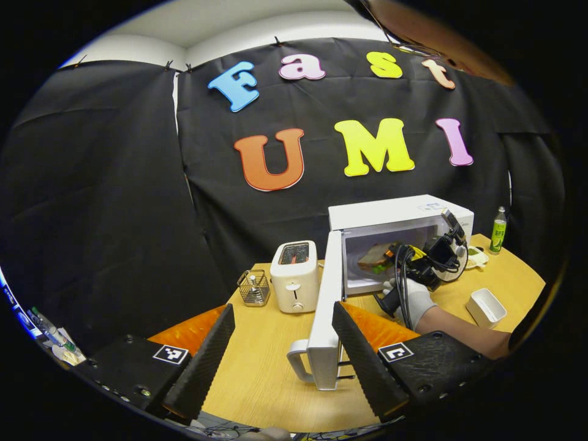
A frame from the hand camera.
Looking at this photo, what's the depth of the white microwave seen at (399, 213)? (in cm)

47.2 cm

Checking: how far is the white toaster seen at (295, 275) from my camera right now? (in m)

0.438 m

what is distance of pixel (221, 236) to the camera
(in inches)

34.0 in

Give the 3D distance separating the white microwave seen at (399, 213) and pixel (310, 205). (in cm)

41.6 cm

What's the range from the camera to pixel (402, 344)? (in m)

0.067 m

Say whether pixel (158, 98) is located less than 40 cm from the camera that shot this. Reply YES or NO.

NO

